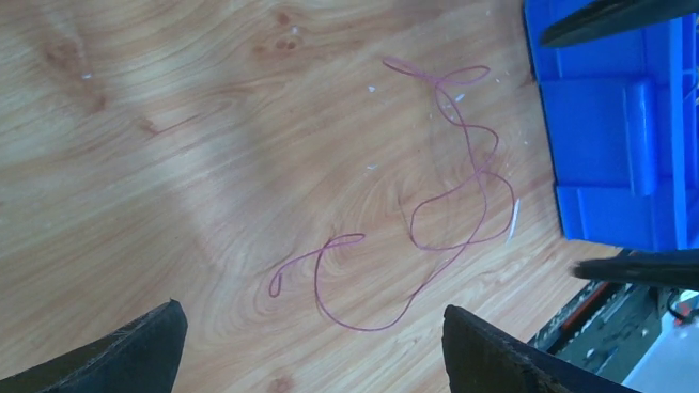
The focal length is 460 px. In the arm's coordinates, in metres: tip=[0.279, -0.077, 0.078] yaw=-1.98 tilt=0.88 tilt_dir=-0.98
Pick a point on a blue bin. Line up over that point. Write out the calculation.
Blue bin: pixel (654, 154)
Going straight down, the gripper lands at: (222, 272)
Error right in the picture ≈ 0.254 m
Error up in the picture ≈ 0.059 m
Picture right, in the arm's axes = (cos(yaw), sin(yaw)) = (cos(-1.98), sin(-1.98)) = (-0.398, -0.917)
Picture up, in the arm's axes = (-sin(yaw), cos(yaw)) = (0.917, -0.398)
Move = error right × picture right + error up × picture up = 0.254 × (-0.398, -0.917) + 0.059 × (0.917, -0.398) = (-0.047, -0.256) m
New position = tip + move = (0.279, -0.077) + (-0.047, -0.256) = (0.232, -0.333) m
Distance to move = √((-0.047)² + (-0.256)²) = 0.260 m
Lined up to begin with (within 0.02 m)? 0.260 ≥ 0.02, so no
